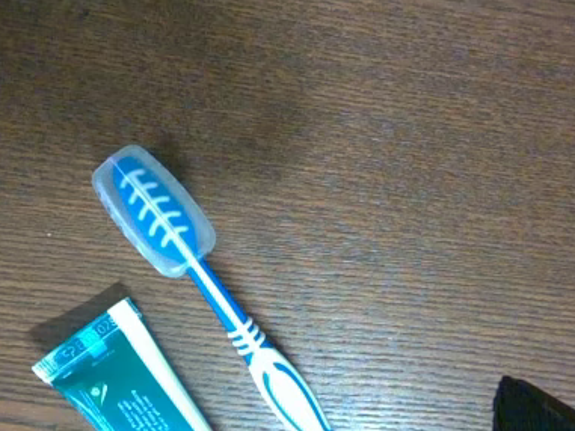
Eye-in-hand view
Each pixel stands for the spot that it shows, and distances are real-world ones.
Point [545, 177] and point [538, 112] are 0.8 inches apart.
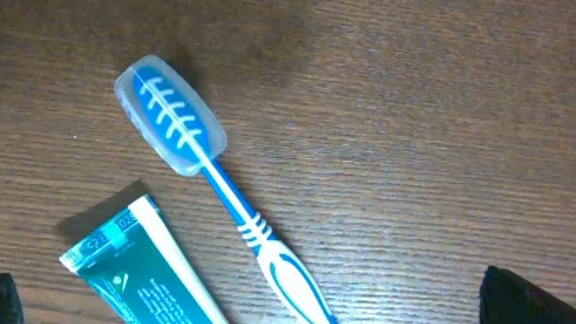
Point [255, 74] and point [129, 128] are 1.8 inches apart.
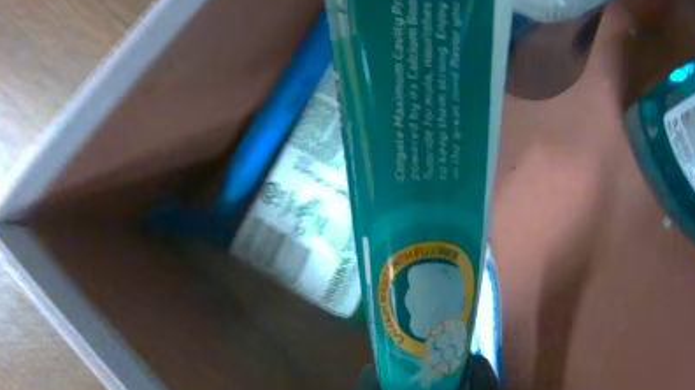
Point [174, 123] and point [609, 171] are 6.2 inches apart.
